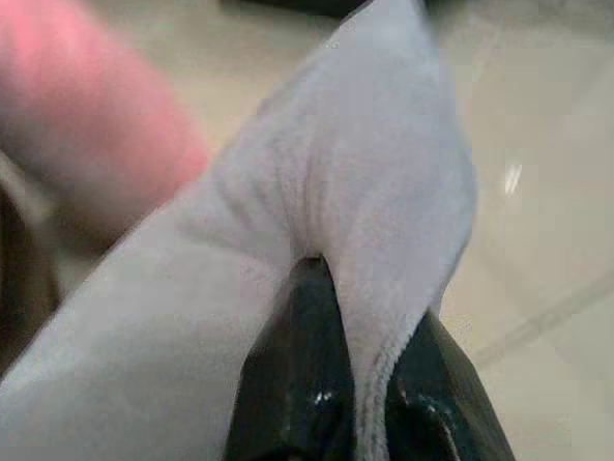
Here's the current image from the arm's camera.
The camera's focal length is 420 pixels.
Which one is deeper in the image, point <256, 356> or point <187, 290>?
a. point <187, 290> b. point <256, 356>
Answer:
a
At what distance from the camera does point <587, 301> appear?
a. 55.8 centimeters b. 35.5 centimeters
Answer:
a
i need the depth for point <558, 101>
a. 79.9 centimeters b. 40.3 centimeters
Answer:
a
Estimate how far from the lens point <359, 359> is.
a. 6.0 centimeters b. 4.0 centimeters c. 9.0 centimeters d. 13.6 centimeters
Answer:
a
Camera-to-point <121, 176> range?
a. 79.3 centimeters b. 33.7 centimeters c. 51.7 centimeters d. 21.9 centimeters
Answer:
b
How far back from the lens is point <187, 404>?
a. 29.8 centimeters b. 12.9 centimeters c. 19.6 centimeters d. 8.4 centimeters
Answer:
d
